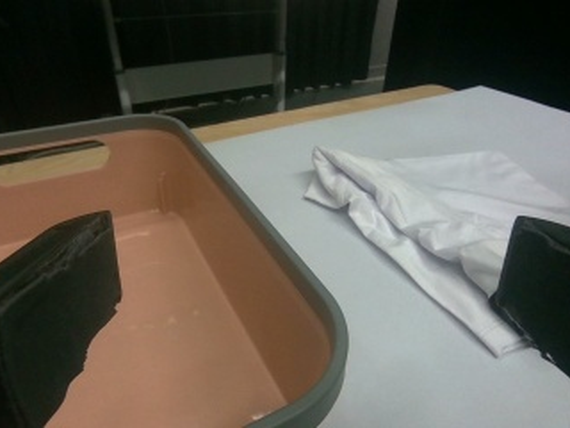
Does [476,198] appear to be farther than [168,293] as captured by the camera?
Yes

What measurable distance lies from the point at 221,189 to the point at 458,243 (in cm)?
19.8

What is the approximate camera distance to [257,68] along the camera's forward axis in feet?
6.16

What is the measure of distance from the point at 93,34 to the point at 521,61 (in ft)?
5.30

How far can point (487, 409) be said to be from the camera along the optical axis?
208 mm

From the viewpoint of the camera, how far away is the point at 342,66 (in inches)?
103.29

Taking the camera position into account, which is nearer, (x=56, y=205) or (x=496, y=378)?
(x=496, y=378)

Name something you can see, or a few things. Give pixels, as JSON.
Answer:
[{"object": "tub", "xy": [243, 191]}]

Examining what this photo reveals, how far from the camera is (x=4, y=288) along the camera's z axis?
0.06 meters

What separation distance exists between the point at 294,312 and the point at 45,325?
121 mm

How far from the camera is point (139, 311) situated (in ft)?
0.83

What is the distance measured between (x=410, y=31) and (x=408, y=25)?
0.068ft

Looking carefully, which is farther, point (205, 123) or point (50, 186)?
point (205, 123)

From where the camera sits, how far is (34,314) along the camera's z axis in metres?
0.06

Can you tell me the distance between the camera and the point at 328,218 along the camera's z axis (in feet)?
1.15

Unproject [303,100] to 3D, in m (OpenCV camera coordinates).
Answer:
(0.118, -0.724, 2.478)

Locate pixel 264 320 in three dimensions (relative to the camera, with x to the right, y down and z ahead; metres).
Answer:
(-0.011, 0.057, 0.209)

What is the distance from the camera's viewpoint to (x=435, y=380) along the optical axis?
0.22 m
